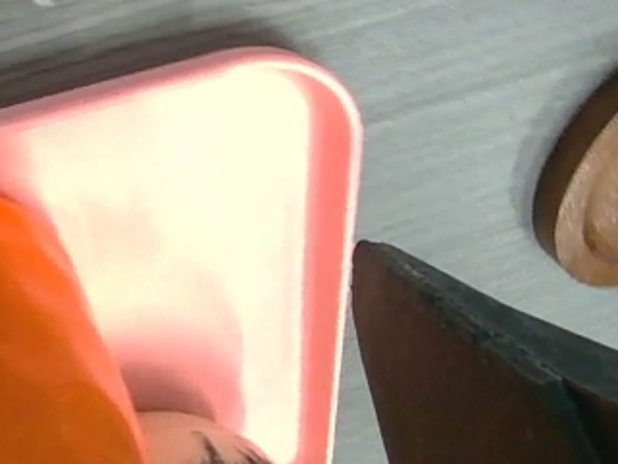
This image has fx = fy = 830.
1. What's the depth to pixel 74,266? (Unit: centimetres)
It's about 20.8cm away.
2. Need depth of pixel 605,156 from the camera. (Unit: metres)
0.280m from the camera.
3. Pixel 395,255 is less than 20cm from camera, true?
yes
